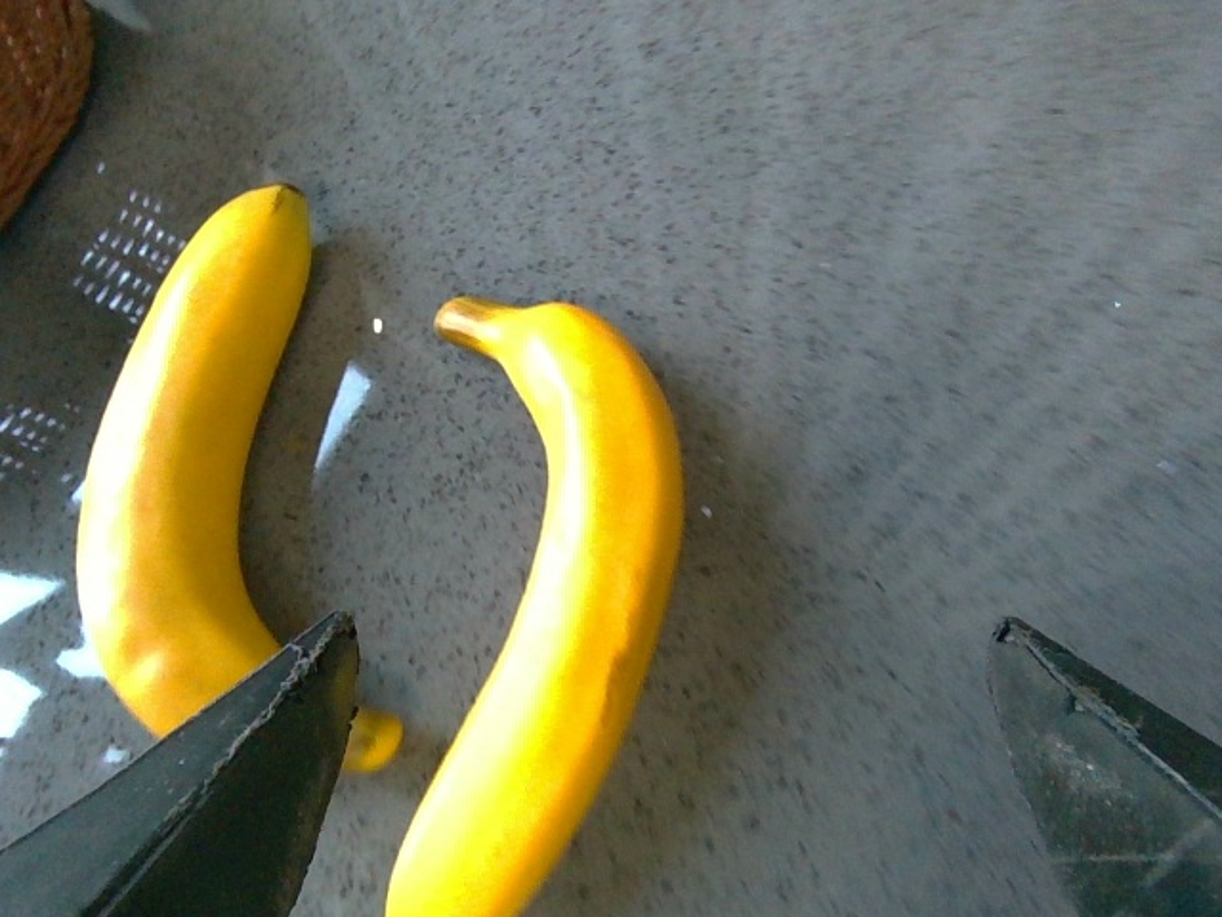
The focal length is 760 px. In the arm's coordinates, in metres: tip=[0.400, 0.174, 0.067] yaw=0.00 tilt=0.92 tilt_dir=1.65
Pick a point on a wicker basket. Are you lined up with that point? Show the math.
Wicker basket: pixel (44, 33)
Spot straight below the gripper: (682, 713)
Error right in the image ≈ -0.242 m
Error up in the image ≈ 0.251 m
Image right, in the arm's axes = (cos(yaw), sin(yaw)) = (cos(0.00), sin(0.00)) = (1.000, 0.000)
Image up, in the arm's axes = (-sin(yaw), cos(yaw)) = (0.000, 1.000)
Move = error right · image right + error up · image up = -0.242 · (1.000, 0.000) + 0.251 · (0.000, 1.000) = (-0.242, 0.251) m
New position = tip + move = (0.400, 0.174) + (-0.242, 0.251) = (0.158, 0.425) m
Distance to move = √((-0.242)² + 0.251²) = 0.349 m
Lined up (within 0.02 m)? 0.349 ≥ 0.02, so no
